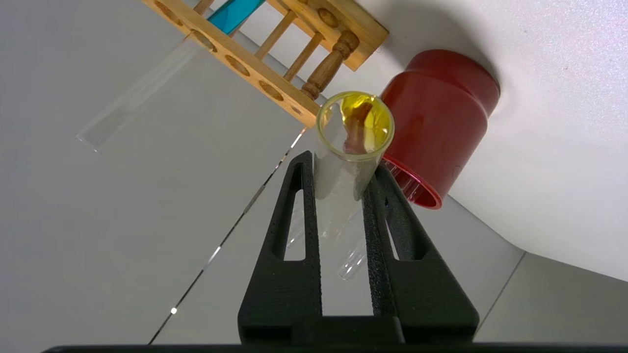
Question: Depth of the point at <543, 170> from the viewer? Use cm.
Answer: 26.9

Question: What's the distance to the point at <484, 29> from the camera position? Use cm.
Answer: 18.0

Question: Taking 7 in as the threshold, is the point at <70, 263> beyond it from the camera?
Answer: yes

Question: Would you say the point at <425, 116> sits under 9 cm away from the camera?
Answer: no

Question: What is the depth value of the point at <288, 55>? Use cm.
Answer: 39.2

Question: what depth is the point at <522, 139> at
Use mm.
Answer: 249

